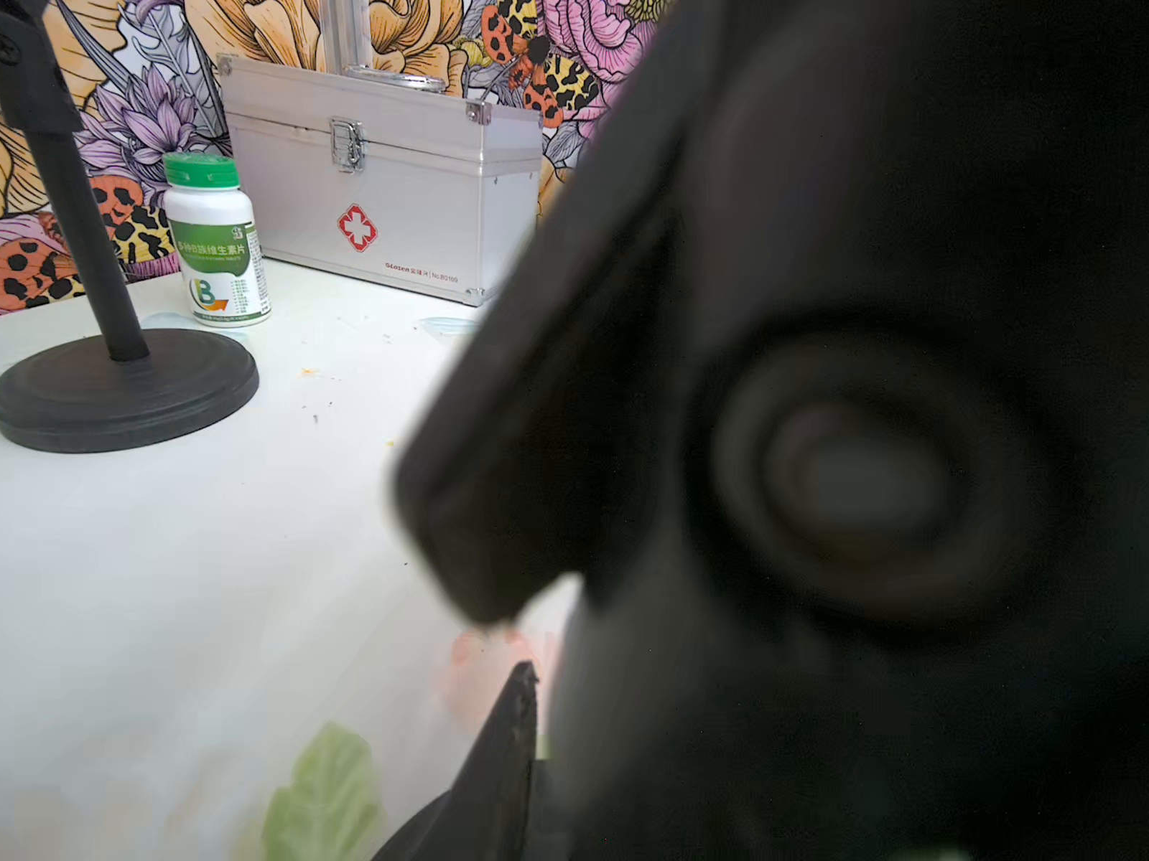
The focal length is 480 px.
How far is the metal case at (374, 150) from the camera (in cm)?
41.9
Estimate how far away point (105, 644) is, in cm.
16.6
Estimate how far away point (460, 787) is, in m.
0.065
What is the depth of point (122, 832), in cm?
12.8
